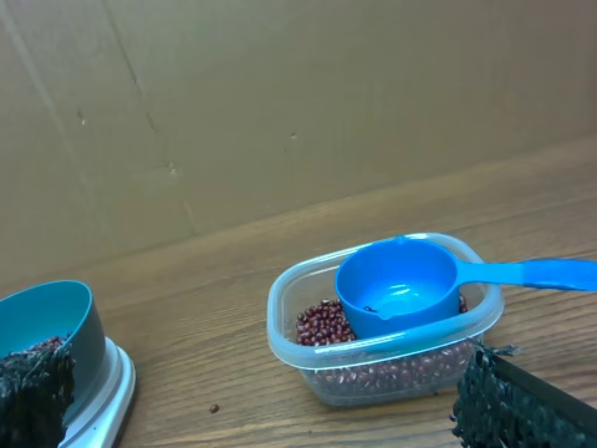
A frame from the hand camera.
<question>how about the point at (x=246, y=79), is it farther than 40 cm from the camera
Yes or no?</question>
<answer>Yes.</answer>
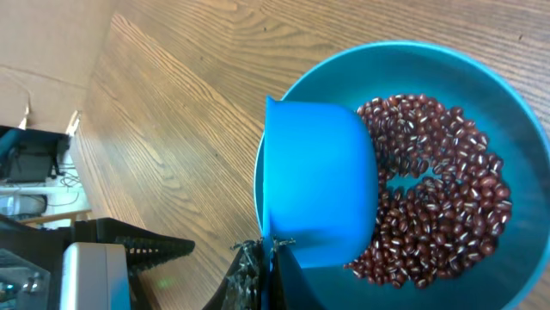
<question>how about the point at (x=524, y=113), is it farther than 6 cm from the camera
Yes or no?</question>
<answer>Yes.</answer>
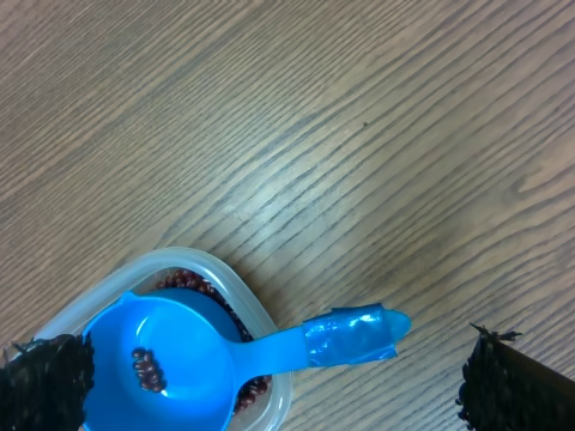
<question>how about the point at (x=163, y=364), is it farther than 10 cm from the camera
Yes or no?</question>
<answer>Yes.</answer>
